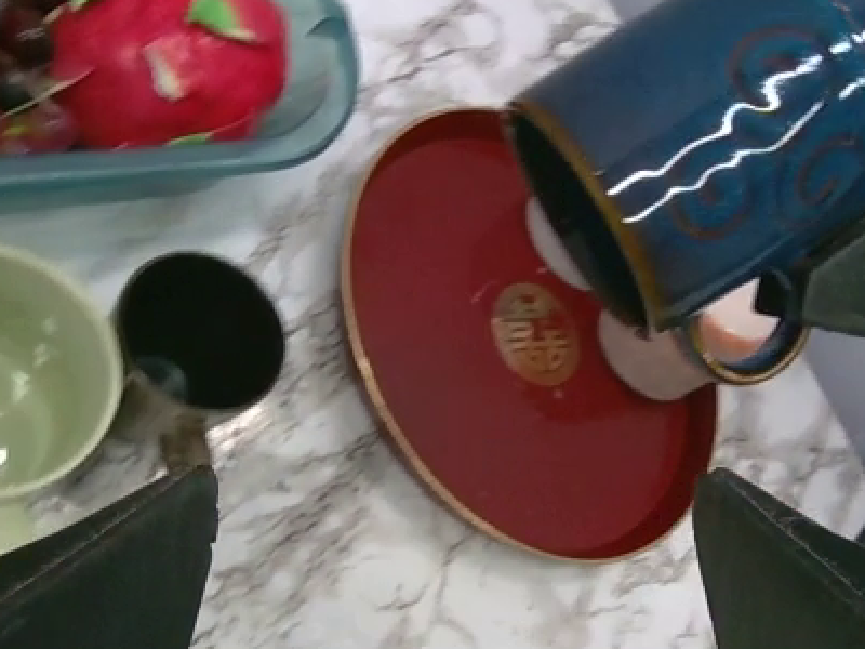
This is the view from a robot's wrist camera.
With focus locked on the small blue glazed ceramic mug at (738,120), does the dark mug at (202,336) sit in front of the focus or behind the focus?
A. in front of the focus
B. behind the focus
-> B
If the robot exchanged the positions of the small blue glazed ceramic mug at (738,120) and the dark mug at (202,336), would the small blue glazed ceramic mug at (738,120) appear on the right or left of the dark mug at (202,336)?
A. right
B. left
-> B
If the small blue glazed ceramic mug at (738,120) tows the dark mug at (202,336) behind it, which way is the pair heading in the image, left or right?
A. right
B. left
-> A
If a photographer sorted just the small blue glazed ceramic mug at (738,120) and the dark mug at (202,336) into near and far layers, would the small blue glazed ceramic mug at (738,120) go in the foreground or the background?
A. the background
B. the foreground
-> B
If the image is revealed gradually from the bottom up, which of the dark mug at (202,336) or the small blue glazed ceramic mug at (738,120) appears first?
A. the small blue glazed ceramic mug
B. the dark mug
-> B
